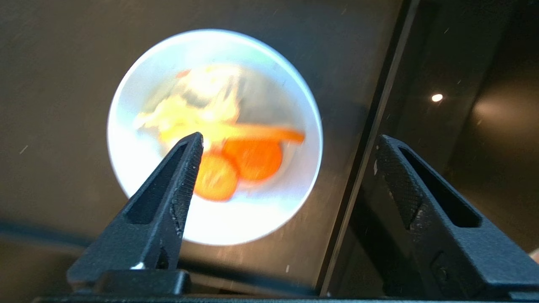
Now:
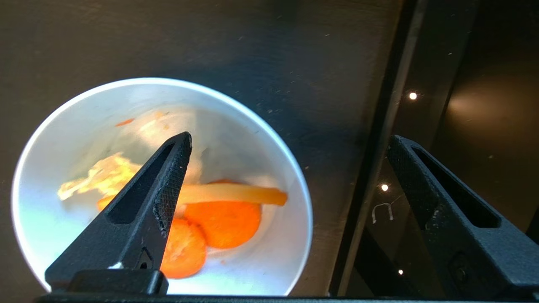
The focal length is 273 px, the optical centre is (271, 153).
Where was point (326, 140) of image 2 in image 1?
[340, 97]
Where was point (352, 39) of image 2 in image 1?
[365, 14]
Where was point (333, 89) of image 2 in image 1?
[347, 54]
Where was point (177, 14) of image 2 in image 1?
out of view
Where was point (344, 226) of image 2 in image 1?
[350, 172]
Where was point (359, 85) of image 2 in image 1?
[369, 52]
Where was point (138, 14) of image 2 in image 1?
out of view
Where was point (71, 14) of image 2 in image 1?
out of view
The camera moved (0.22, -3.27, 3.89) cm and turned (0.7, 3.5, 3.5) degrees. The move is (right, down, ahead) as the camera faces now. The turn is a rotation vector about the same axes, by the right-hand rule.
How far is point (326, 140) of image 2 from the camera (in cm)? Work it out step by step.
In image 1: (340, 97)
Lens distortion: small
Without the rotation = (340, 97) rotated by (-0.7, -3.5, -3.5) degrees = (319, 98)
Shift in y = 98 - 140 = -42 px
Pixels from centre = 98 - 153 = -55 px
Depth = (focal length * move down - pixels from centre * move ahead) / shift = (273 * (-3.27) - (-55) * 3.89) / (-42) = (-892.71 - (-213.95)) / (-42) = -678.76 / (-42) = 16.2 cm
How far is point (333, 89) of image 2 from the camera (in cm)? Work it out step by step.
In image 1: (347, 54)
Lens distortion: small
Without the rotation = (347, 54) rotated by (-0.7, -3.5, -3.5) degrees = (323, 55)
Shift in y = 55 - 89 = -34 px
Pixels from centre = 55 - 153 = -98 px
Depth = (focal length * move down - pixels from centre * move ahead) / shift = (273 * (-3.27) - (-98) * 3.89) / (-34) = (-892.71 - (-381.22)) / (-34) = -511.49 / (-34) = 15.0 cm
